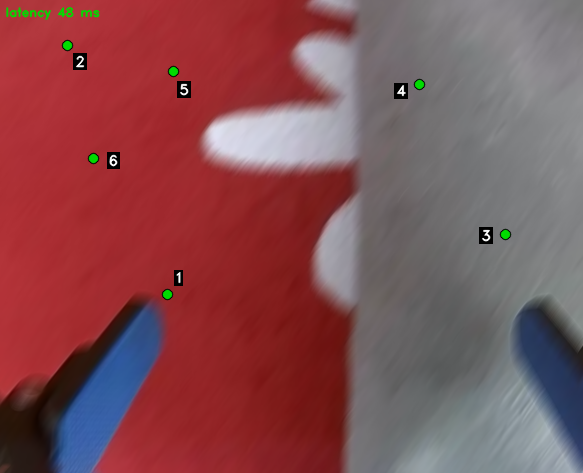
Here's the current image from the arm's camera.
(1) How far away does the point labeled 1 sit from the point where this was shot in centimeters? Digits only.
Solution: 17
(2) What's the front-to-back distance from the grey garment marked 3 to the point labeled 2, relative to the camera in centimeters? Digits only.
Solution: 4
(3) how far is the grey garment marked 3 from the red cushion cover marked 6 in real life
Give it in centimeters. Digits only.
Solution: 17
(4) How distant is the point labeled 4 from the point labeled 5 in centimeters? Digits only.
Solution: 11
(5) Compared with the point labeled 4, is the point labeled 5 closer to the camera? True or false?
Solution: false
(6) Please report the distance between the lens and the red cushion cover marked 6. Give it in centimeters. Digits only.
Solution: 17
